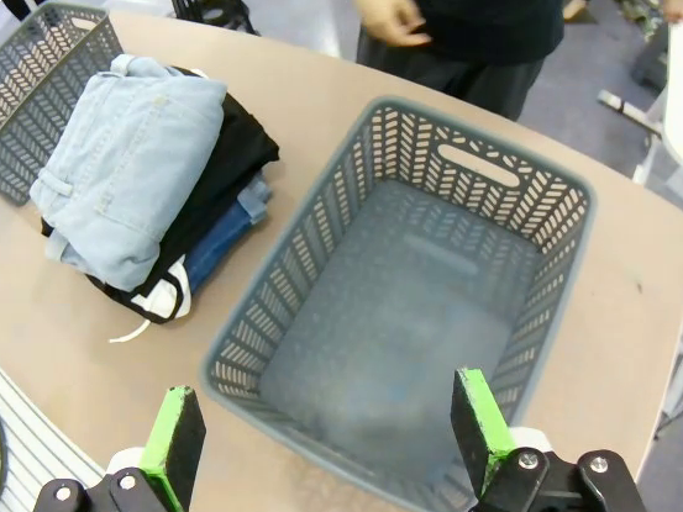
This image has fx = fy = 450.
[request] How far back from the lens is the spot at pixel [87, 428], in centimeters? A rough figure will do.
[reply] 41 cm.
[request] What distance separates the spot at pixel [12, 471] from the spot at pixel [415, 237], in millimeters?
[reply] 712 mm.
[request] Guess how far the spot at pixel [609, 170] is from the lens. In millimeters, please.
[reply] 497 mm.
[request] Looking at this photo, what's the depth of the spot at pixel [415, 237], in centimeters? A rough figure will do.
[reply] 47 cm.
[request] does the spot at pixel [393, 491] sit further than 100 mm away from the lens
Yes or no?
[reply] Yes.
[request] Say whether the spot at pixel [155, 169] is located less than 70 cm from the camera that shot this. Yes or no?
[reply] Yes.
